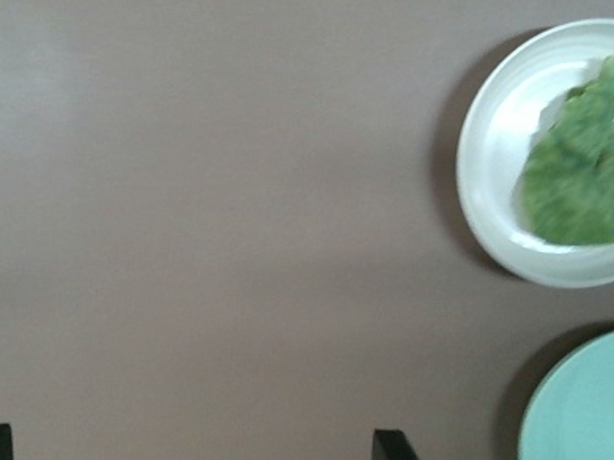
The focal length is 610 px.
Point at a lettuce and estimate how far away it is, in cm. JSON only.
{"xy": [584, 167], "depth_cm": 45.9}
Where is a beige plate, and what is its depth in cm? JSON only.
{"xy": [495, 158], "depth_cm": 46.7}
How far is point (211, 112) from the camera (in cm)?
46.2
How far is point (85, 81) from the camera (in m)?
0.455
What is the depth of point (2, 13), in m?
0.445
